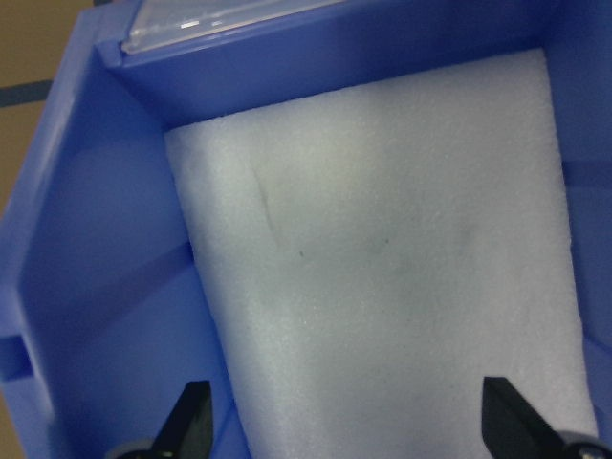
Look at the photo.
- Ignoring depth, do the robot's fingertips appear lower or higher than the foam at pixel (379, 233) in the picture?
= Lower
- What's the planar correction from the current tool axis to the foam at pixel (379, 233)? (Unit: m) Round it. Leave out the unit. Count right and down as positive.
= +0.02, -0.05
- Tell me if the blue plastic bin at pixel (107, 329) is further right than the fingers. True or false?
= False
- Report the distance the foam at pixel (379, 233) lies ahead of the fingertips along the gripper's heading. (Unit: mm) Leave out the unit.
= 53
